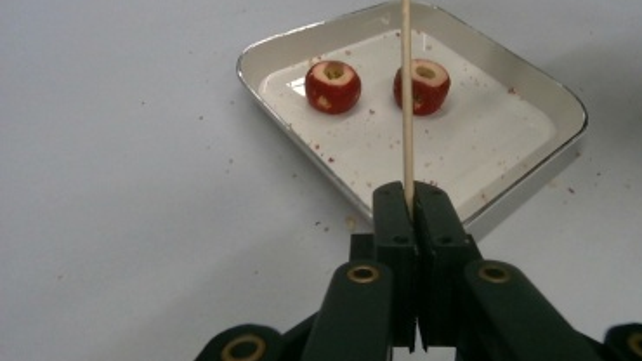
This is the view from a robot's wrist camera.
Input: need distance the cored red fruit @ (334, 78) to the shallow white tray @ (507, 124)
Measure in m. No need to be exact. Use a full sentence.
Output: The 3D distance between the cored red fruit @ (334, 78) and the shallow white tray @ (507, 124) comes to 0.10 metres.
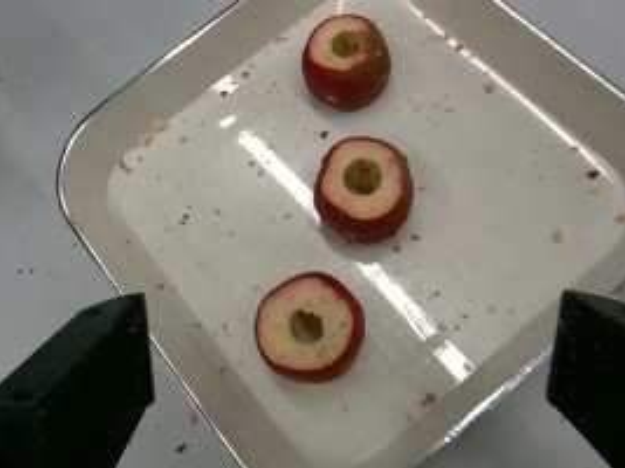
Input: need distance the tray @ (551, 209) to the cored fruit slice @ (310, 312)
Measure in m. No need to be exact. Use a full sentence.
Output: The 3D distance between the tray @ (551, 209) and the cored fruit slice @ (310, 312) comes to 0.08 metres.
